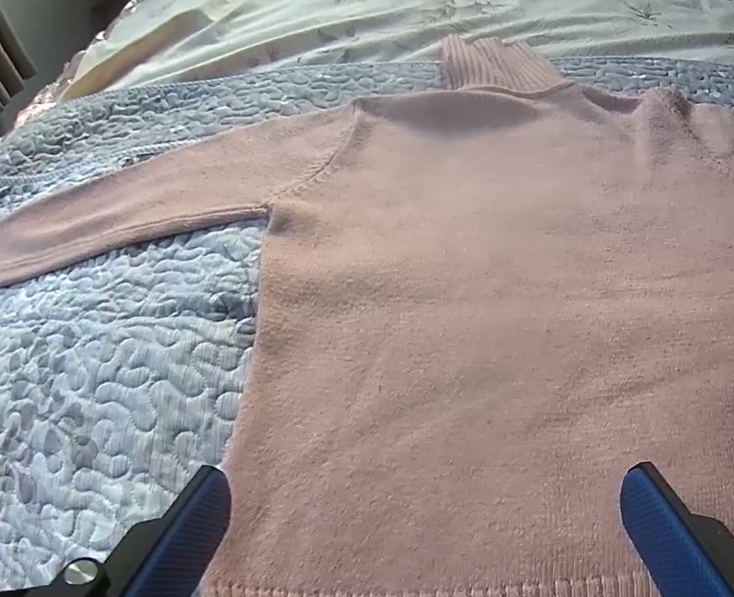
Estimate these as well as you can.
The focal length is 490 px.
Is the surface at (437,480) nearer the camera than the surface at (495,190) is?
yep
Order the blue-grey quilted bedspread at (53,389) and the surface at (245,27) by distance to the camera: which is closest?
the blue-grey quilted bedspread at (53,389)
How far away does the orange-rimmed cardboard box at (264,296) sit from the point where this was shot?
can't see any orange-rimmed cardboard box
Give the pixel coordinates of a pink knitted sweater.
(521,313)
